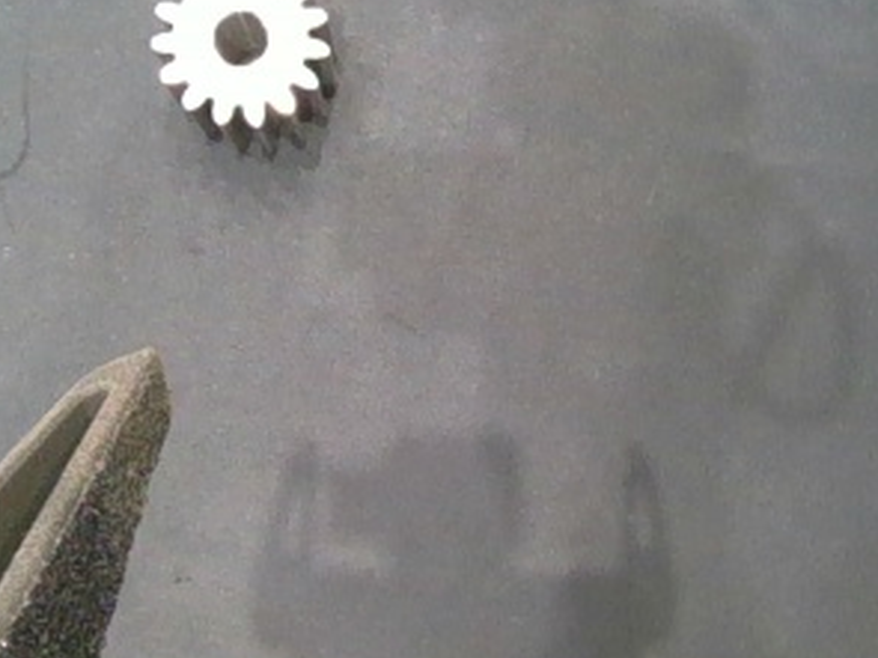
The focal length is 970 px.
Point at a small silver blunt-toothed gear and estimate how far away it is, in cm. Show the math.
Pixel: (242, 46)
Edges: (178, 97), (312, 1)
Apparent size = √((312 - 178)² + (97 - 1)²) = 165 px
Physical size ≈ 4.6 cm
Depth = focal length × physical size / apparent size = 970 × 4.6 / 165 = 27.0 cm
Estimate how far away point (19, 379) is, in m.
0.301
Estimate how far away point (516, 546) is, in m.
0.306
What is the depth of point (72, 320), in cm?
30.1
